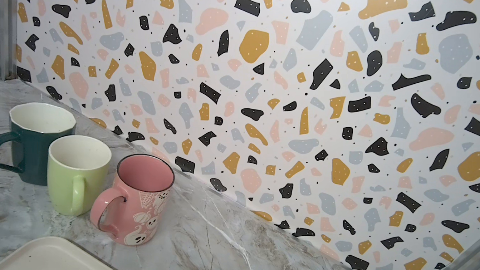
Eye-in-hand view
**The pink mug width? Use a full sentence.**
Measured across, the pink mug comes to 0.08 meters.

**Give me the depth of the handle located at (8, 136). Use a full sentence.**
The handle located at (8, 136) is at a depth of 0.34 meters.

